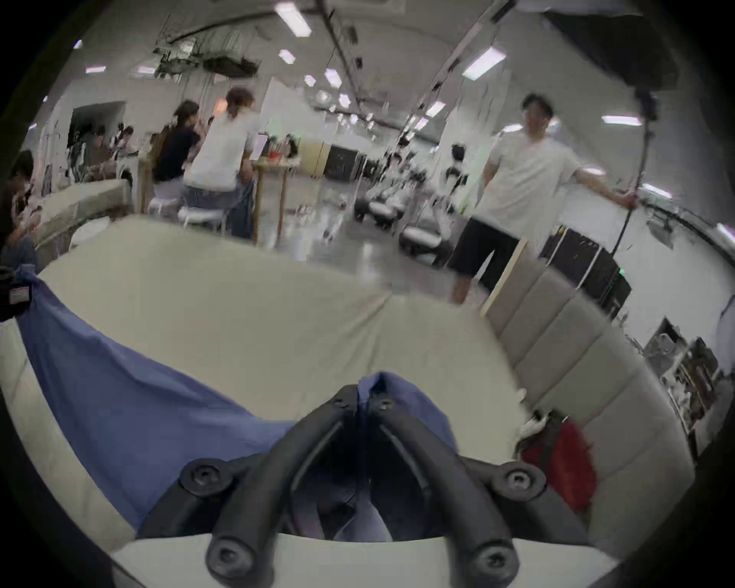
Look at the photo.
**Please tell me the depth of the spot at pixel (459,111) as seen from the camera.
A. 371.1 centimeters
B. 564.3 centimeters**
A

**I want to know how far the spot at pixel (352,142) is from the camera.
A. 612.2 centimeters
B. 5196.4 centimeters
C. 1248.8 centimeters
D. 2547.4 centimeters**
A

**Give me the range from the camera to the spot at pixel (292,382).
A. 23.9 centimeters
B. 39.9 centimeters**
B

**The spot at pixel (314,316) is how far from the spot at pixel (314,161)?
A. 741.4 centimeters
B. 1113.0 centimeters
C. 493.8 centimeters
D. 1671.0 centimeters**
A

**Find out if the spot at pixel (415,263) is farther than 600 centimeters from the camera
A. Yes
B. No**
B

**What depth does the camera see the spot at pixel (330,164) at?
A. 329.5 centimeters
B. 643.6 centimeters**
B

